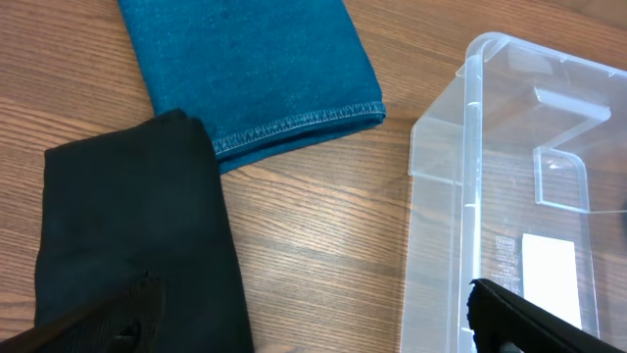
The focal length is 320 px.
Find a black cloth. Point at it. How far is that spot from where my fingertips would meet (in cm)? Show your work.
Where the fingertips would meet: pixel (311, 290), depth ≈ 9.5 cm
Black cloth: pixel (135, 221), depth ≈ 24.6 cm
Forward = object depth - fingertip depth = 24.6 - 9.5 = 15.1 cm
Right of the fingertips ≈ -13.8 cm
Down from the fingertips ≈ 0.0 cm
Straight-line distance = √(forward² + right² + down²) = √(15.1² + (-13.8)² + 0.0²) = 20.5 cm
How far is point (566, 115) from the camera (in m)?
0.317
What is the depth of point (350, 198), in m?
0.343
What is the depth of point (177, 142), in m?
0.253
